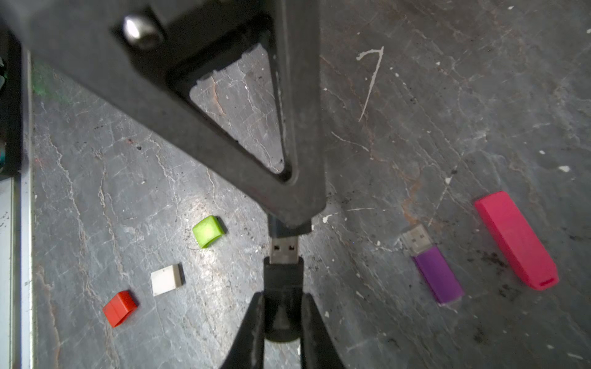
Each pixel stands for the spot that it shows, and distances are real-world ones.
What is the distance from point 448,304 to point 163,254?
20.8 cm

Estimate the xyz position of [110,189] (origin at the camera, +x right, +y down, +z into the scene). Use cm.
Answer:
(-15.2, 0.3, 18.0)

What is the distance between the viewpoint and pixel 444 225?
0.488ft

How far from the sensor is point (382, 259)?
14.8 centimetres

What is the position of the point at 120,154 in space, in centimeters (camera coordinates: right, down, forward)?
(-14.9, -2.6, 18.6)

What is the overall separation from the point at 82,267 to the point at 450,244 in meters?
0.283

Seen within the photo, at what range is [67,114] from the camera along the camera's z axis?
201 millimetres

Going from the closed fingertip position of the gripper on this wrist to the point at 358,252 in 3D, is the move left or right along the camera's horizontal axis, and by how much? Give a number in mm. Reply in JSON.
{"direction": "right", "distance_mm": 52}

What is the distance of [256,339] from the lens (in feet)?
0.237

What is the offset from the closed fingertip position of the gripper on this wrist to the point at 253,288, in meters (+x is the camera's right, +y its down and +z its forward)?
(-0.024, 0.020, 0.057)

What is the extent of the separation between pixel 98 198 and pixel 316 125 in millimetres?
208

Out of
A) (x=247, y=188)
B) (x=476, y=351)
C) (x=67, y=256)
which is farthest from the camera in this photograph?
(x=67, y=256)

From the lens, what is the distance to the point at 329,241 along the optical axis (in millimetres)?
154

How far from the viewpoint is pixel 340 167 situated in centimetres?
16.4

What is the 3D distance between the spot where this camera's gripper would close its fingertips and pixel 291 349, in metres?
0.072

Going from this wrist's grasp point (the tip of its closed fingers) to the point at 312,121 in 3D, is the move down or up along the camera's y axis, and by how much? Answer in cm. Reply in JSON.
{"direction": "up", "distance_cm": 6.9}

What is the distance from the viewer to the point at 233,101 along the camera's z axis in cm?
18.5

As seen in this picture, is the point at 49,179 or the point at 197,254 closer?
the point at 197,254

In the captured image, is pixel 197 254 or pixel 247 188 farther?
pixel 197 254

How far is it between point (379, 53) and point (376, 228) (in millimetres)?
141

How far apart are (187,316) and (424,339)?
0.164 m

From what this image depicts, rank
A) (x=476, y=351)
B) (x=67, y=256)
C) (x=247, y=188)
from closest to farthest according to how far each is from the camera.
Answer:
(x=247, y=188)
(x=476, y=351)
(x=67, y=256)

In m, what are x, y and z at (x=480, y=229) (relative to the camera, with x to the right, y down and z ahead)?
(0.137, 0.029, 0.146)

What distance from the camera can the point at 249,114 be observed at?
0.594 feet

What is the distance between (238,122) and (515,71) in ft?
0.747

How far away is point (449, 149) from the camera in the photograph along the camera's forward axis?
15.9cm

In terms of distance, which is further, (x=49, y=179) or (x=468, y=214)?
(x=49, y=179)
